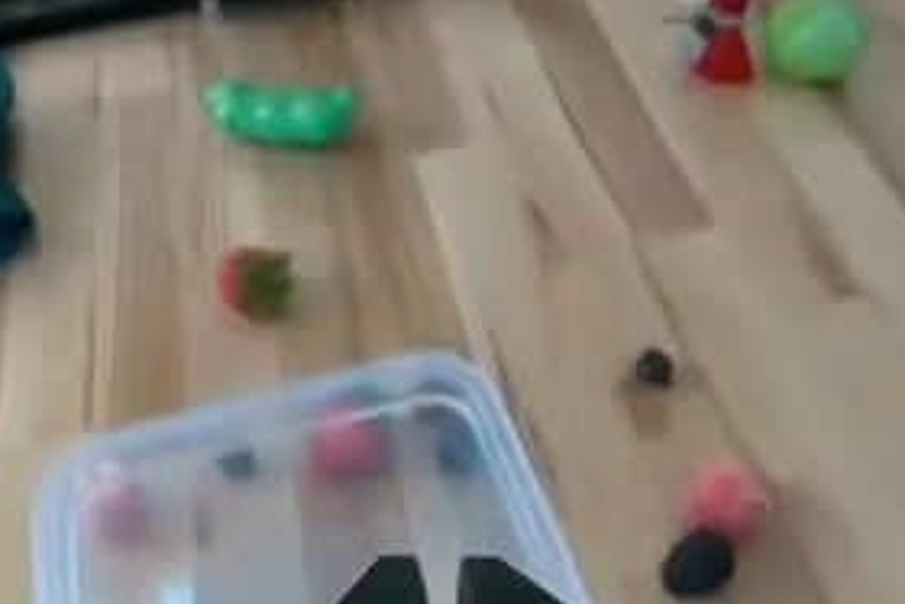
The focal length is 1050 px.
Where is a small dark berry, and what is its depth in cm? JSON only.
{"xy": [699, 560], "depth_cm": 38.4}
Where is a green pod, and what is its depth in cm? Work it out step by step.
Location: (276, 114)
Opposite edges: (210, 112), (353, 117)
Size in the image = sqrt((353 - 210)^2 + (117 - 112)^2) = 143 px
Actual size ≈ 8.6 cm
Depth = focal length * actual size / size in the image = 1050 * 8.6 / 143 = 63.1 cm
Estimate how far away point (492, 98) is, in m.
0.620
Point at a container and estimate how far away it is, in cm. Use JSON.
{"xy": [211, 534], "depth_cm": 44.1}
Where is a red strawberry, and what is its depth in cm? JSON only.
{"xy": [256, 279], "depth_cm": 50.9}
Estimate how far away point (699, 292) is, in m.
0.496
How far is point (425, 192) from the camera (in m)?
0.573
